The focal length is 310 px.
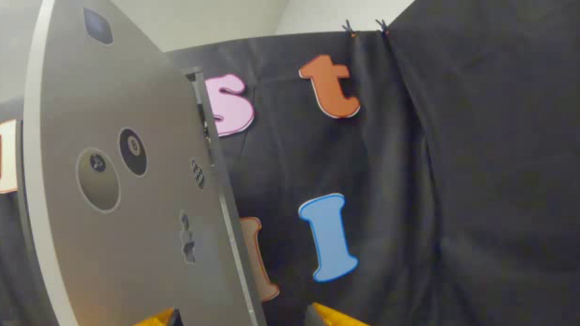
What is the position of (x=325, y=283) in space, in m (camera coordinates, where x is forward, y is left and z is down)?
(0.533, -0.075, 0.257)

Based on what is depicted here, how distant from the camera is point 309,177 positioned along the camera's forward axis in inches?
22.96

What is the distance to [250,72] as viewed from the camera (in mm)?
630

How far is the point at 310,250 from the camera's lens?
54.8 cm

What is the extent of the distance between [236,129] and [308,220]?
24.1 centimetres

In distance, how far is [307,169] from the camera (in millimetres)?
587

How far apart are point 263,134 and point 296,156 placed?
79 millimetres

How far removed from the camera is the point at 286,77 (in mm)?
636

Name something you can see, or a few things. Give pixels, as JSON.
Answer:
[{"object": "grey cabinet door", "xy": [121, 216]}]

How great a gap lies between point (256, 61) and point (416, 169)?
0.424 m

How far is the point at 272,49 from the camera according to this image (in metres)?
0.655

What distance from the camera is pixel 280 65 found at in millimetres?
643

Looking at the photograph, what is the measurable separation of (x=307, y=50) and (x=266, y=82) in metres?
0.141

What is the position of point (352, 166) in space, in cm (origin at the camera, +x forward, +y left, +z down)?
(59.9, -12.5, 0.6)

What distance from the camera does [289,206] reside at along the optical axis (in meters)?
0.564
